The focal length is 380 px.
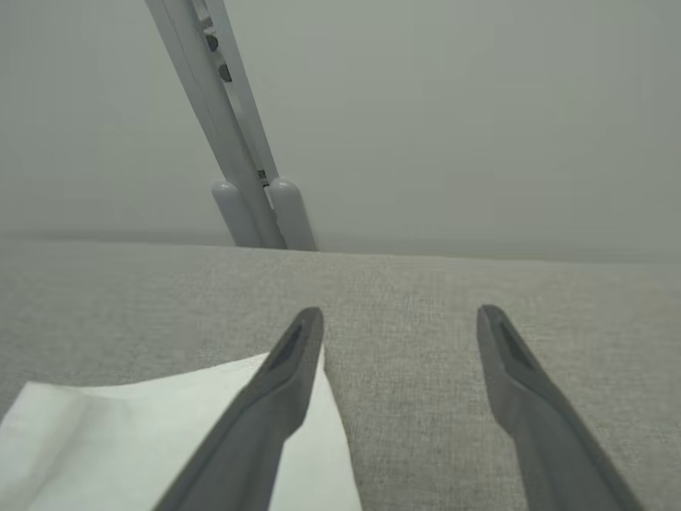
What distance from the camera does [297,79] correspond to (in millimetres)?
415

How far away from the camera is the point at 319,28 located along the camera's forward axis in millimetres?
382

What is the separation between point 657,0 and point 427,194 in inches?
10.67

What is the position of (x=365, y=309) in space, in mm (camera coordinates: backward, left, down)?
(-181, -12, 26)

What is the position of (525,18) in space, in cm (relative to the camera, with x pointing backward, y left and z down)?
(-32.1, -15.9, -20.6)

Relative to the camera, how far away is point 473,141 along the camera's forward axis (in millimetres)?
411

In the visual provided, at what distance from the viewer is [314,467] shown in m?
0.129

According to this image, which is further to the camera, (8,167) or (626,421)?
(8,167)

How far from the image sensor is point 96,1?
0.429 metres

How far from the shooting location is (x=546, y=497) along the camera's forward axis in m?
0.056

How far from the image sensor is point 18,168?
57.7 centimetres

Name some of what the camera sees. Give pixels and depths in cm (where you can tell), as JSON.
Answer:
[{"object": "sleeve", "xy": [131, 440], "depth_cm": 15.3}, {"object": "post", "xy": [241, 131]}]

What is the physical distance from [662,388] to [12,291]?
33.5 cm

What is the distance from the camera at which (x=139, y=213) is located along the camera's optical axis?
0.574 metres

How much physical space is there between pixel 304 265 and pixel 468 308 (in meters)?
0.092

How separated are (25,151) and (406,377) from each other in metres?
0.641

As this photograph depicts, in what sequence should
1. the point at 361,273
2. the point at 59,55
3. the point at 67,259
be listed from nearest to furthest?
the point at 361,273
the point at 67,259
the point at 59,55

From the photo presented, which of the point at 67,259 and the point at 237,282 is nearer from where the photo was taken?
the point at 237,282
